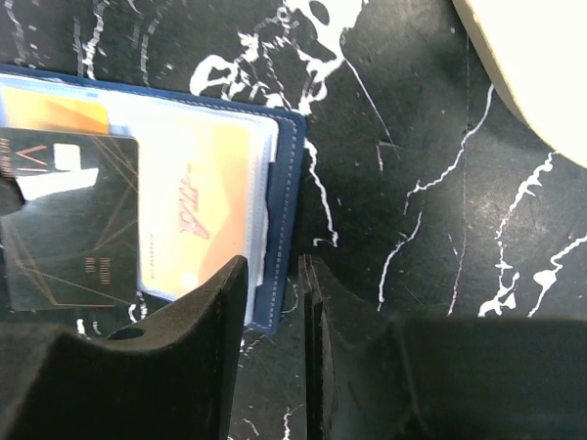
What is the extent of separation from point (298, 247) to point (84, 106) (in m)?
0.111

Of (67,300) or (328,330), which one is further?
(67,300)

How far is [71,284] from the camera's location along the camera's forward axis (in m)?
0.176

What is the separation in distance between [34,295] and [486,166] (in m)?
0.195

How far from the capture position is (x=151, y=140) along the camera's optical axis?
16.3cm

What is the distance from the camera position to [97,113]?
16.4 centimetres

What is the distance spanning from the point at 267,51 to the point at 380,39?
41 mm

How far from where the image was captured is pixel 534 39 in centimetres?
8.2

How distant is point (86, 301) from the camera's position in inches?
7.16

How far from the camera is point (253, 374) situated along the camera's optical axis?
0.206m

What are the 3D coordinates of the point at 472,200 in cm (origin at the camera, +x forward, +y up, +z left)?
(13.9, 0.7, -6.5)

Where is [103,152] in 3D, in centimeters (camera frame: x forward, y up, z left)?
(16.3, 2.9, 8.1)

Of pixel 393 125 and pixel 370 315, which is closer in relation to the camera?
pixel 370 315

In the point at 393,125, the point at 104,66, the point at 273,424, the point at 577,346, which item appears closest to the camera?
the point at 577,346

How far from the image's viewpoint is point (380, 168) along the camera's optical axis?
145 mm

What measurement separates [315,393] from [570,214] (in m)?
0.108

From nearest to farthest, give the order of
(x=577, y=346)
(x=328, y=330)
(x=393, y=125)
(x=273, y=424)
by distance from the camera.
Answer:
(x=577, y=346) < (x=328, y=330) < (x=393, y=125) < (x=273, y=424)

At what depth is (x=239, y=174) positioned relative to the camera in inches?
6.21

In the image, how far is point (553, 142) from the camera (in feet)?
0.285

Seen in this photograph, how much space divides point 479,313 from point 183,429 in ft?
0.424

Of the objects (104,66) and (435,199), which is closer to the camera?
(435,199)

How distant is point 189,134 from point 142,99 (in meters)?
0.026

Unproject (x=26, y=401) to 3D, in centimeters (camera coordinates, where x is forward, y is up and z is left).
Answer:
(2.9, -1.4, 2.1)
